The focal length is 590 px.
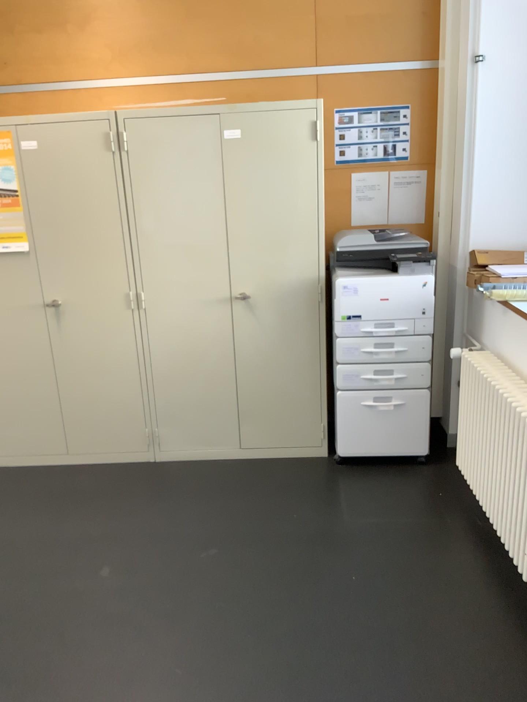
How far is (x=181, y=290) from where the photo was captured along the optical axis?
3.12 metres

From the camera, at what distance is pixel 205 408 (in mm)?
3309

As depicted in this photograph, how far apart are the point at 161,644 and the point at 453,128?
2.72 meters

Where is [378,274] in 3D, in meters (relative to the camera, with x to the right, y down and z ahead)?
(0.60, -0.35, 3.01)

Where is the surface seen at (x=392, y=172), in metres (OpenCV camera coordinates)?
(0.75, -0.98, 3.39)

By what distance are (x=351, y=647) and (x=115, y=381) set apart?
189 cm

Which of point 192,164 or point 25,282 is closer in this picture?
point 192,164

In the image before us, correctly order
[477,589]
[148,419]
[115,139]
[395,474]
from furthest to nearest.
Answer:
1. [148,419]
2. [395,474]
3. [115,139]
4. [477,589]

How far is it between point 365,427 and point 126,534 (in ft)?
4.39

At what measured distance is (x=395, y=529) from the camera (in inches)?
104

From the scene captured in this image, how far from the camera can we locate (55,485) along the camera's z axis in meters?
3.17

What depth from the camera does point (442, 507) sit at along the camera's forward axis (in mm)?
2785

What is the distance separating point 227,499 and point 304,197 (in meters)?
1.57

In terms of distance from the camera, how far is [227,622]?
2.13 m

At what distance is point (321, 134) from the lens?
289 centimetres

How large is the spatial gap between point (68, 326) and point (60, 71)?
1.43m

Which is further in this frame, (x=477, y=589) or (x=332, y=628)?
(x=477, y=589)

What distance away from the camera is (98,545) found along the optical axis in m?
2.62

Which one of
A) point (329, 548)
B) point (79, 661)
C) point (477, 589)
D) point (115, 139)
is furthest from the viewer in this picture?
point (115, 139)

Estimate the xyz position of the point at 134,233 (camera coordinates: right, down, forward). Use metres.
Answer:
(-0.66, -0.57, 3.04)

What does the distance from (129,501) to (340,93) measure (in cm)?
249

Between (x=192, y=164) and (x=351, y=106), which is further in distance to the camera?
(x=351, y=106)

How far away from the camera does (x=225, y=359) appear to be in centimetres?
322
